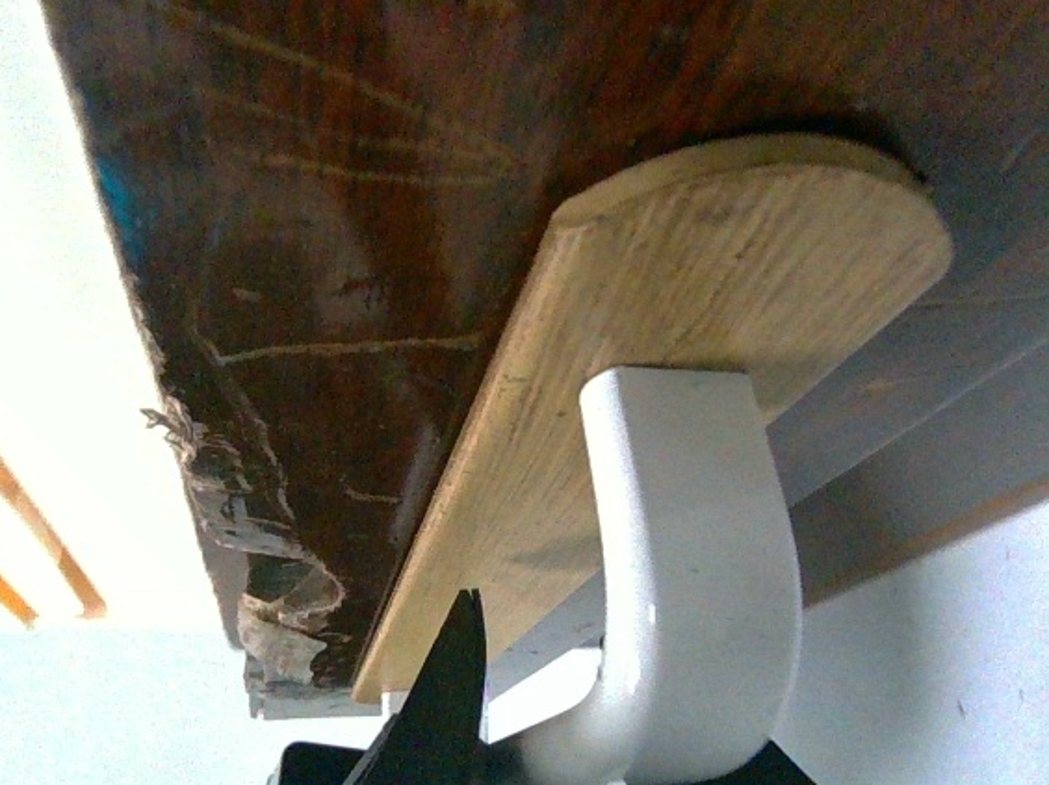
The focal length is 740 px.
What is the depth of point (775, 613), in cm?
5.6
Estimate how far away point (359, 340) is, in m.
0.063
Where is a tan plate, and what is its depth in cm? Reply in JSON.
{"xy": [754, 255], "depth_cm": 5.1}
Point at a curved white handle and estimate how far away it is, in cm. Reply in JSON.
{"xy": [684, 704], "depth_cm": 5.6}
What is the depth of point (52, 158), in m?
0.079
